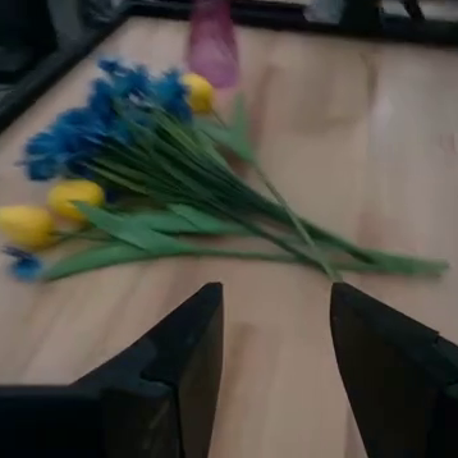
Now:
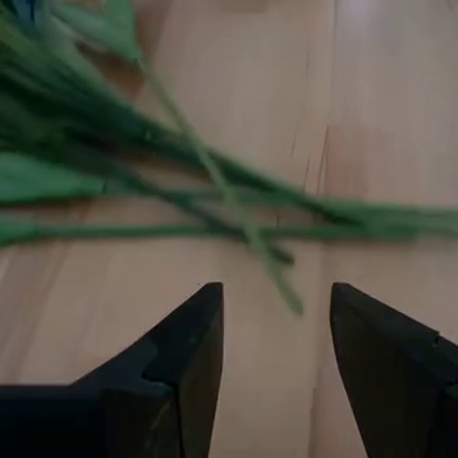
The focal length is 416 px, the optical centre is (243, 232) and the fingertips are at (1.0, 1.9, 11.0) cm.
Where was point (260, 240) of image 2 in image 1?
[330, 269]
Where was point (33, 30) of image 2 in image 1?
[195, 138]
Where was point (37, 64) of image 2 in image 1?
[201, 158]
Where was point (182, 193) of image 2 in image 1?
[279, 237]
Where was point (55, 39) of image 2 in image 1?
[204, 143]
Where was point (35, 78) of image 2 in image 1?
[200, 166]
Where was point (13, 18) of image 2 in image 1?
[186, 131]
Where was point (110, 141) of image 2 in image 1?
[236, 203]
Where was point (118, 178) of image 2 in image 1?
[242, 225]
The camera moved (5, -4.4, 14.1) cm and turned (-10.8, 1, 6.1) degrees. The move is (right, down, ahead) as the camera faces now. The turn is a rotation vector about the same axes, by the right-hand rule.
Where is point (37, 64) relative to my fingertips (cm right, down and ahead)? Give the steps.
Match in image 1: (201, 158)
Lens distortion: small
Without the rotation = (201, 158) rotated by (10.8, -1, -6.1) degrees = (179, 79)
Shift in x = 179 − 37 = 142 px
Pixels from centre = 179 − 243 = -64 px
Depth = (focal length × move right − pixels from centre × move ahead) / shift = (416 × 5 − (-64) × 14.1) / 142 = (2080 − (-902.4)) / 142 = 2982.4 / 142 = 21.0 cm
Right of the camera ≈ -10.5 cm
Down from the camera ≈ -8.6 cm
Offset = (right, down, depth) − fingertips = (-10.5, -8.6, 21.0) − (1.0, 1.9, 11.0) = (-11.5, -10.5, 10.0) cm
Between the fingers? no
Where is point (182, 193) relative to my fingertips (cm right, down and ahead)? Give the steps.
Match in image 1: (279, 237)
Lens distortion: small
Without the rotation = (279, 237) rotated by (10.8, -1, -6.1) degrees = (268, 154)
Shift in x = 268 − 182 = 86 px
Pixels from centre = 268 − 243 = 25 px
Depth = (focal length × move right − pixels from centre × move ahead) / shift = (416 × 5 − 25 × 14.1) / 86 = (2080 − 352.5) / 86 = 1727.5 / 86 = 20.1 cm
Right of the camera = (x − centre x) × depth / focal length = (182 − 243) × 20.1 / 416 = -2.9 cm
Down from the camera = (y − centre y) × depth / focal length = (193 − 232) × 20.1 / 416 = -1.9 cm
Offset = (right, down, depth) − fingertips = (-2.9, -1.9, 20.1) − (1.0, 1.9, 11.0) = (-3.9, -3.8, 9.1) cm
Between the fingers? no
